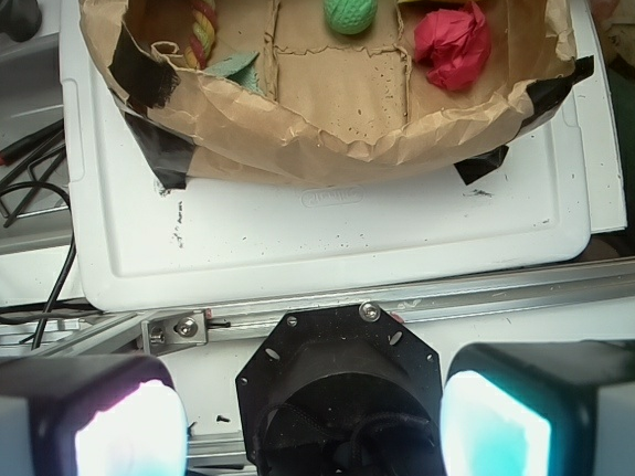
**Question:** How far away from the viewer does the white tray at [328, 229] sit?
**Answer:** 0.315 m

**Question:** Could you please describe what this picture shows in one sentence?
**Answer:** The picture shows a brown paper-lined container holding a few colourful items, including a green textured ball and a crumpled red object, resting on a white plastic surface, with a metal rail and a robotic gripper in the foreground.

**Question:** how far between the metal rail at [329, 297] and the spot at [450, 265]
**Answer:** 0.105 m

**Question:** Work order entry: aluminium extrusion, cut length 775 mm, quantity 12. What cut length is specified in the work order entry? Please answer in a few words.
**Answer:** 775 mm

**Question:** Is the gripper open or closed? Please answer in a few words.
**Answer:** The gripper is open.

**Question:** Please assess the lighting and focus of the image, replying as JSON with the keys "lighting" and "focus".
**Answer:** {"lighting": "bright, with glowing highlights near the bottom corners", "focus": "mostly sharp, with blurred areas in the near foreground"}

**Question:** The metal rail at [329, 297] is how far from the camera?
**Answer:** 0.313 m

